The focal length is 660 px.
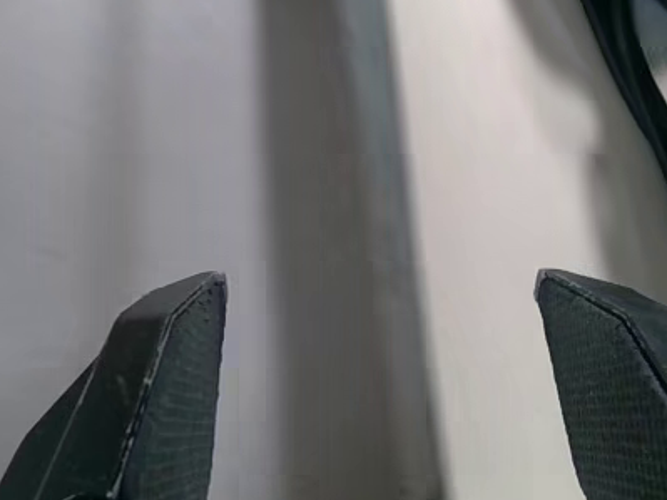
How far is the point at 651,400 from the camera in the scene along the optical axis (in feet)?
0.226

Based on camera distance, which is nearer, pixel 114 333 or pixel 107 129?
pixel 114 333

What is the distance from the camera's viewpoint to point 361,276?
0.474ft

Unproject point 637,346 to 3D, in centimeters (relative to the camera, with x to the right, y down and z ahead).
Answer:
(3.3, 1.1, 7.3)

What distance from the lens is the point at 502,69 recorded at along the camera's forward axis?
6.63 inches

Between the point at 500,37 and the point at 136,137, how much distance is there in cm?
9.7

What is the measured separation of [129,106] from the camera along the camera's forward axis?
159mm

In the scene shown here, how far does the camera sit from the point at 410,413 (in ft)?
0.433

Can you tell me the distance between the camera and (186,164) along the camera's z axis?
0.155 m

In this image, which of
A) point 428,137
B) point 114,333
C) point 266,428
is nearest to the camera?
point 114,333

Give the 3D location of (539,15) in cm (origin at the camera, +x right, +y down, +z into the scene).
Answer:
(5.5, -6.3, 17.5)

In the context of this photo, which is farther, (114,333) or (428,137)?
(428,137)

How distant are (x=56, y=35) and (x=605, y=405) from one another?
6.01 inches

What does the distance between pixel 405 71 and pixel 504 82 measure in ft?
0.083

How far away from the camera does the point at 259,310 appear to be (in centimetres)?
14.2

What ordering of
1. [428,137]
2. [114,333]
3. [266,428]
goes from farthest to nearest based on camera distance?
[428,137] → [266,428] → [114,333]

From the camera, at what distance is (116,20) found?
0.168 m

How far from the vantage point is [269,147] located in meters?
0.156

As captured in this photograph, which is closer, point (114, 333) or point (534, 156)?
point (114, 333)

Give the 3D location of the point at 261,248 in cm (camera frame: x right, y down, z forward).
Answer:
(-1.6, 0.0, 14.7)

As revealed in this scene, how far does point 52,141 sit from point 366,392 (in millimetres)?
94

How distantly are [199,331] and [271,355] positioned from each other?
0.053 meters

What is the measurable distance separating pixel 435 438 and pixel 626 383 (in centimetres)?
6.0
